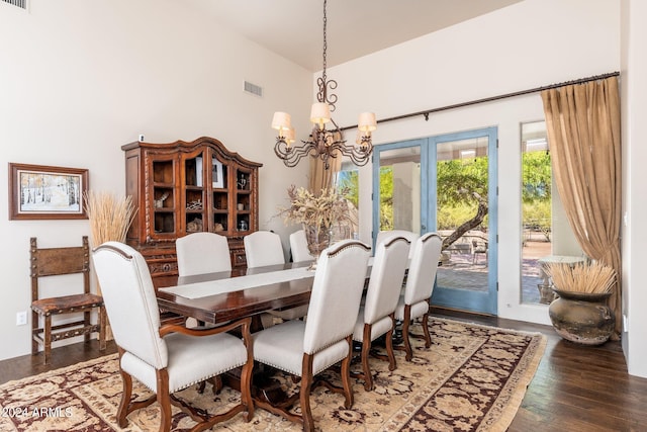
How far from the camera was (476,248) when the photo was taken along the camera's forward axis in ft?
15.3

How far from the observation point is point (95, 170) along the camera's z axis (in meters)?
3.66

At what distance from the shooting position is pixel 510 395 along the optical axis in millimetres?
2416

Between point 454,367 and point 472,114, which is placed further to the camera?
point 472,114

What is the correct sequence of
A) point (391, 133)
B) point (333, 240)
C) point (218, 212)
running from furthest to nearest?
point (391, 133), point (218, 212), point (333, 240)

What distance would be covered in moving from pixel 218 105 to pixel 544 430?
15.3ft

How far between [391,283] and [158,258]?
8.02 ft

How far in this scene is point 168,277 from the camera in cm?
285

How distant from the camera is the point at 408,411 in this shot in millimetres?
2215

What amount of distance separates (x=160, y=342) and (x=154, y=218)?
2.39m

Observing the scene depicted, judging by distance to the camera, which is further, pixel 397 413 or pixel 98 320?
pixel 98 320

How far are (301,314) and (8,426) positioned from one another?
6.56ft

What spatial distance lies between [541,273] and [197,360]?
3.96 metres

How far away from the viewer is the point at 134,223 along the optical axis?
12.4 ft

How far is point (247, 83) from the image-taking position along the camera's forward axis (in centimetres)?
521

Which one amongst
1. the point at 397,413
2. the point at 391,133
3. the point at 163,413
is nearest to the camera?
the point at 163,413

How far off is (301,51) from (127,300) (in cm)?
476

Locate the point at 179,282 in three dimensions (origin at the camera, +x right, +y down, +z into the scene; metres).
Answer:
(-1.01, 0.47, 2.58)

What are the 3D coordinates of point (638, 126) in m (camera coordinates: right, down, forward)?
(2.37, -0.67, 2.76)

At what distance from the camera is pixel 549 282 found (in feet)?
13.7

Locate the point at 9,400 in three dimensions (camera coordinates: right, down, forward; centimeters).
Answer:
(-203, 119, 237)

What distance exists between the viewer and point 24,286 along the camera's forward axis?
3242 millimetres

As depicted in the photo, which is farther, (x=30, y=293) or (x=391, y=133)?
(x=391, y=133)
